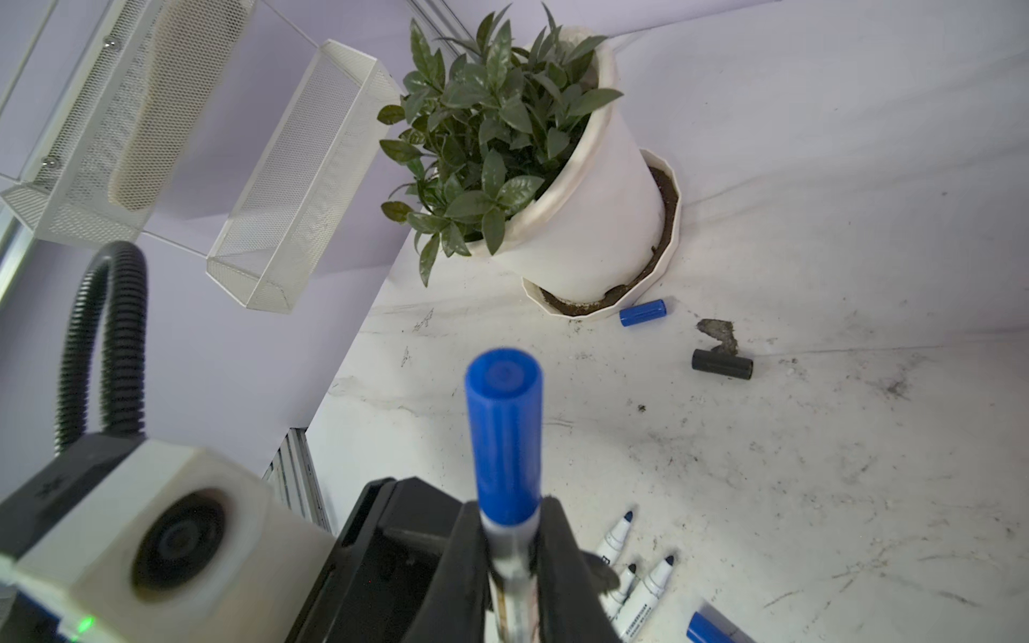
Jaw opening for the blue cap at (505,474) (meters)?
0.012 m
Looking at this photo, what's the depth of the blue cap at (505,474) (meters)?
0.064 m
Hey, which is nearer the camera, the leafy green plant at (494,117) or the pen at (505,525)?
the pen
